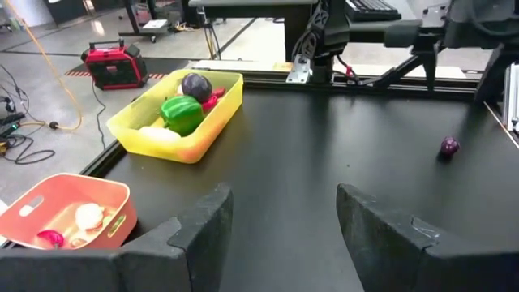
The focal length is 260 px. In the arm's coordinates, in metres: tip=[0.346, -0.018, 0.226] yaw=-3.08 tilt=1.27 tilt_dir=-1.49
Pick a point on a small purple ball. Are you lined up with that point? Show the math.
Small purple ball: at (448, 146)
Where the gripper would land if lowered vertically: below the image
Gap right in the image ≈ 0.289 m
Gap up in the image ≈ 0.270 m
Image right, in the arm's axes = (cos(yaw), sin(yaw)) = (cos(-3.08), sin(-3.08)) = (-0.998, -0.062)
Image up, in the arm's axes = (-sin(yaw), cos(yaw)) = (0.062, -0.998)
Move = gap right * image right + gap up * image up = 0.289 * (-0.998, -0.062) + 0.270 * (0.062, -0.998) = (-0.272, -0.287) m
Goal = tip + move = (0.346, -0.018) + (-0.272, -0.287) = (0.074, -0.305) m
Distance to move = sqrt((-0.272)^2 + (-0.287)^2) = 0.395 m
Lined up (within 0.02 m)? 0.395 >= 0.02, so no
